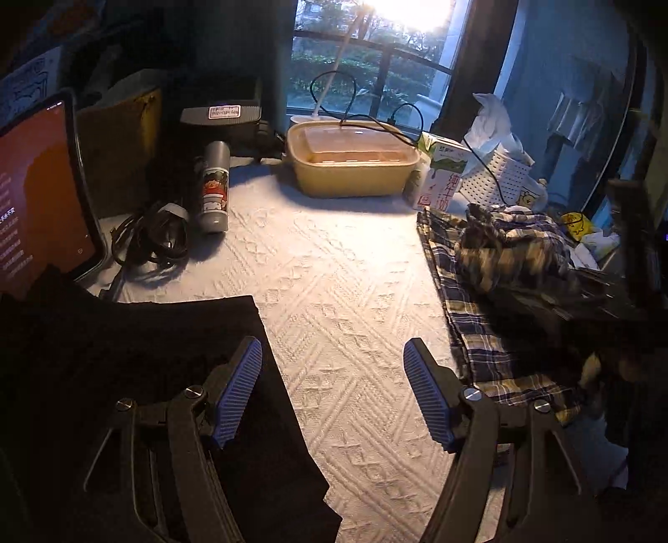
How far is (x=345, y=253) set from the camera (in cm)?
24.9

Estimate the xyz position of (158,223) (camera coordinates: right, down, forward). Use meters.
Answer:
(-0.157, -0.048, 0.190)

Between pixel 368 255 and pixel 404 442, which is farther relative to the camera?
pixel 368 255

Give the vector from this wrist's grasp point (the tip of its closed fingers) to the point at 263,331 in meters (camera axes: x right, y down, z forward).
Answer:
(-0.047, 0.003, 0.041)

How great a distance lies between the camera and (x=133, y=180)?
0.653ft

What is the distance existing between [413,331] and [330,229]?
0.136 m

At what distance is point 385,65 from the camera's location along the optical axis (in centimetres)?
137.4

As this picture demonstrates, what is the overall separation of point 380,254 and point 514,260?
5.23 inches

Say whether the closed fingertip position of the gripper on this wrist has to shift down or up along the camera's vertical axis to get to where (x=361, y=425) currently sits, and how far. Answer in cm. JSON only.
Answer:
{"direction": "down", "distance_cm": 6.0}

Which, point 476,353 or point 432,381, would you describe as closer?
point 432,381

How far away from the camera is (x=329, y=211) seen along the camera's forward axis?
0.966 ft

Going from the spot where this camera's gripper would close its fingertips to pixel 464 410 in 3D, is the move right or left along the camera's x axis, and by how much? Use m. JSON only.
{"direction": "right", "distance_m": 0.044}

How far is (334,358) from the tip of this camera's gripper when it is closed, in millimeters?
48

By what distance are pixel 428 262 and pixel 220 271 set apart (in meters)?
0.209

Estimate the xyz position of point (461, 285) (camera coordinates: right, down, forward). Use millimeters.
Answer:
(132, 9, 239)

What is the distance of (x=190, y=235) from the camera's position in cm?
22.3

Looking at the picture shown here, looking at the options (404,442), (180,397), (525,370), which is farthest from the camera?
(525,370)

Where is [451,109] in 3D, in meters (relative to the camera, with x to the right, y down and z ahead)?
(0.247, -0.347, 0.407)

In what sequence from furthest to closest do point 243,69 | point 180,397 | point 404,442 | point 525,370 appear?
point 243,69, point 525,370, point 404,442, point 180,397

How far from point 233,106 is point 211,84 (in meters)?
0.083

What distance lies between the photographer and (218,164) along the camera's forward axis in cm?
20.9

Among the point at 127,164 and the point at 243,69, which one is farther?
the point at 243,69

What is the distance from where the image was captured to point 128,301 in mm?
160

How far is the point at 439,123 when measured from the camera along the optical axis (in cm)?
45.3

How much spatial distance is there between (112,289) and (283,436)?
6.83 inches

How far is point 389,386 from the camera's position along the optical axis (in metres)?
0.164

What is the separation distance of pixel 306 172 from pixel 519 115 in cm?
233.8
